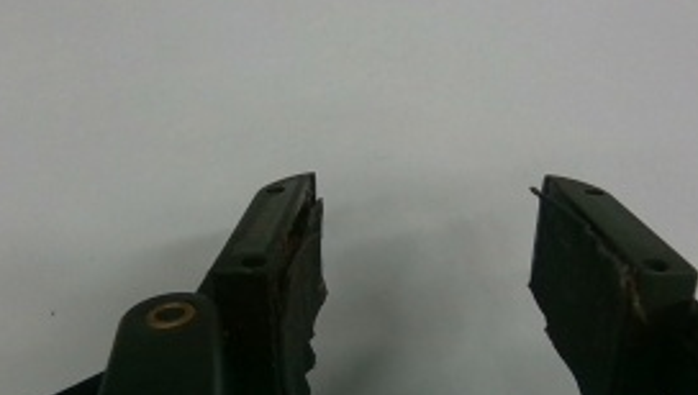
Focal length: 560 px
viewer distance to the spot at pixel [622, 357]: 0.073m
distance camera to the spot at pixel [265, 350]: 0.076m
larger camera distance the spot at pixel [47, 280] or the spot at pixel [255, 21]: The spot at pixel [255, 21]
